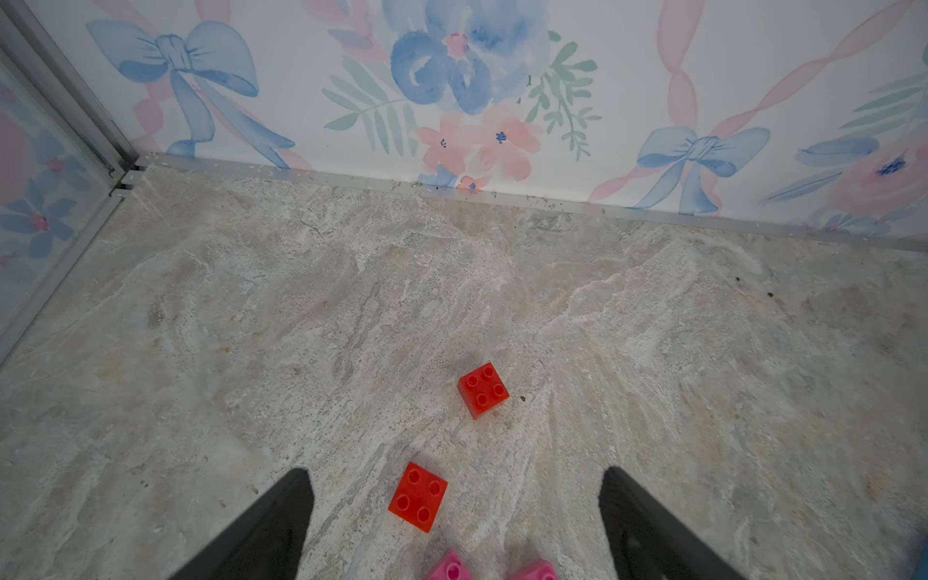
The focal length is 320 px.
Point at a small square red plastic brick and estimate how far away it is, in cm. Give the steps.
Position in the image: (420, 490)
Edge pixels: (397, 487), (439, 507)
Span in pixels = √((439 − 397)² + (507 − 487)²) = 47 px
Real span ≈ 3.1 cm
Distance = focal length × real span ÷ span in pixels = 320 × 3.1 ÷ 47 = 21.1 cm
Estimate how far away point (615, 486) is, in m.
0.086
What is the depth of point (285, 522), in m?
0.079
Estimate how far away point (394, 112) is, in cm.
35.4
